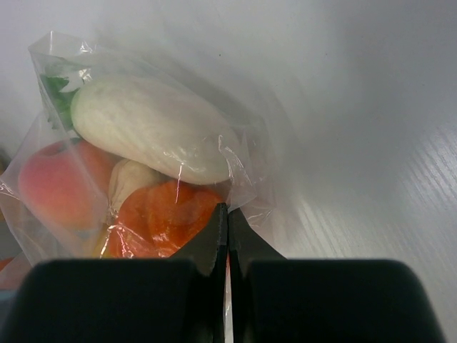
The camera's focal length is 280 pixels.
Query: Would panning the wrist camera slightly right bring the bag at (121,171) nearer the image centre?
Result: no
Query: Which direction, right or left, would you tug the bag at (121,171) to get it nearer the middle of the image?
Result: right
